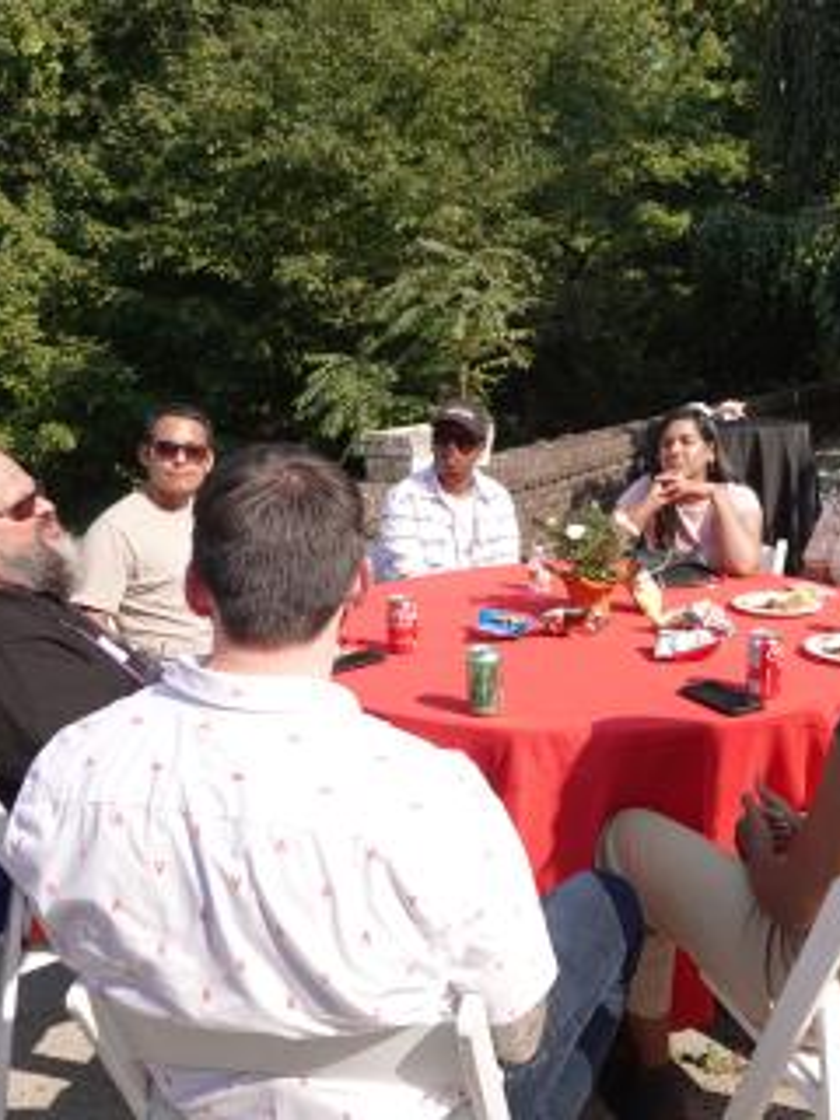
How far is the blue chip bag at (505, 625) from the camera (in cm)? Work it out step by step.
Edges: (476, 616), (536, 627)
True span: about 16.0 cm
Span in pixels = sqrt((536 - 476)^2 + (627 - 616)^2) = 61 px
Focal length: about 1230 px
Depth = focal length * true span / span in pixels = 1230 * 16.0 / 61 = 322.6 cm
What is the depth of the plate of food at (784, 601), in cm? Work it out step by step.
Edges: (729, 607), (827, 595)
True span: about 27.8 cm
Span in pixels = sqrt((827 - 729)^2 + (607 - 595)^2) = 99 px
Depth = focal length * true span / span in pixels = 1230 * 27.8 / 99 = 345.4 cm
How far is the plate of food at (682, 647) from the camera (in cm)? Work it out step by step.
Edges: (652, 645), (719, 645)
True span: about 16.0 cm
Span in pixels = 719 - 652 = 67 px
Depth = focal length * true span / span in pixels = 1230 * 16.0 / 67 = 293.7 cm
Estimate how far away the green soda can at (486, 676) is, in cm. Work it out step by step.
Edges: (484, 644), (483, 716)
True span: about 14.8 cm
Span in pixels = sqrt((484 - 483)^2 + (716 - 644)^2) = 72 px
Depth = focal length * true span / span in pixels = 1230 * 14.8 / 72 = 252.8 cm
